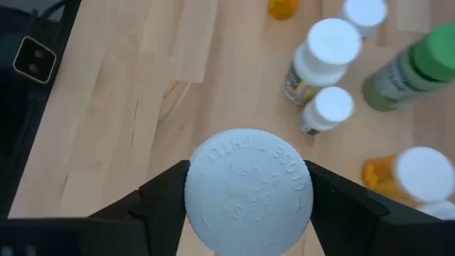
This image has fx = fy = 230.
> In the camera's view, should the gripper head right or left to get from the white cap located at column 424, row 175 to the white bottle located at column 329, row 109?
Left
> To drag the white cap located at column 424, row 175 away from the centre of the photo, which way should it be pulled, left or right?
Right
